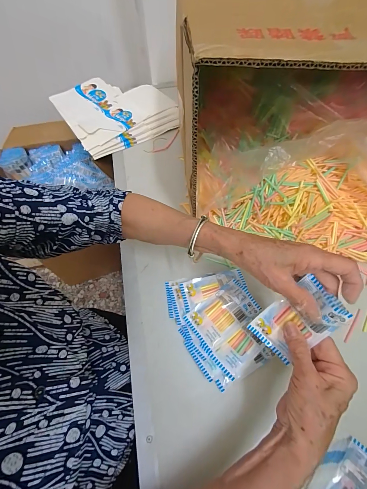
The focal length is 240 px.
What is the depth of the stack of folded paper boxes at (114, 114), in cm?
65.1
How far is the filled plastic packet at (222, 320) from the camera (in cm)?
36.8
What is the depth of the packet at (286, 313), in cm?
28.3
